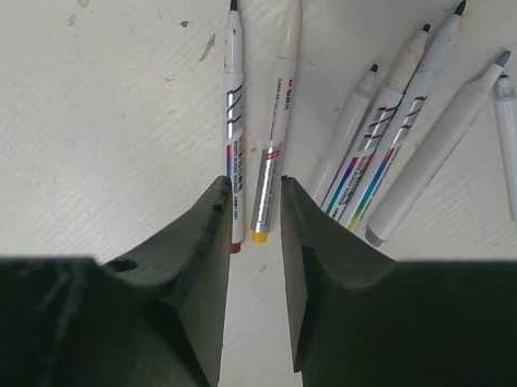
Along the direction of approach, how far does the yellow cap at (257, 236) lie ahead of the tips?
0.024 metres.
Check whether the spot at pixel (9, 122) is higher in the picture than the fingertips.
Yes.
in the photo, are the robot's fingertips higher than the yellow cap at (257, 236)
Yes.
